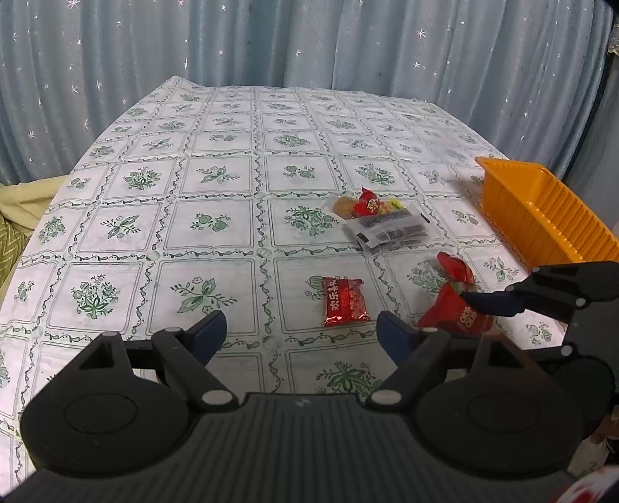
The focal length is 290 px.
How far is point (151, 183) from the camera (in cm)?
31.5
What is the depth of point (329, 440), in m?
0.047
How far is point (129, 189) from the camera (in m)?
0.304
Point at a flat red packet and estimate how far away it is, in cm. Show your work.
Location: (344, 302)
Endpoints: (325, 302), (364, 301)
Size in pixels = √((364 − 325)² + (302 − 301)²) = 39 px
True size ≈ 3.0 cm
Depth = focal length × true size ÷ size in pixels = 290 × 3.0 ÷ 39 = 22.3 cm
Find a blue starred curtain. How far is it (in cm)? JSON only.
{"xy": [309, 42], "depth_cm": 61.0}
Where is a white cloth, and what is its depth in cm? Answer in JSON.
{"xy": [217, 216], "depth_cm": 28.6}
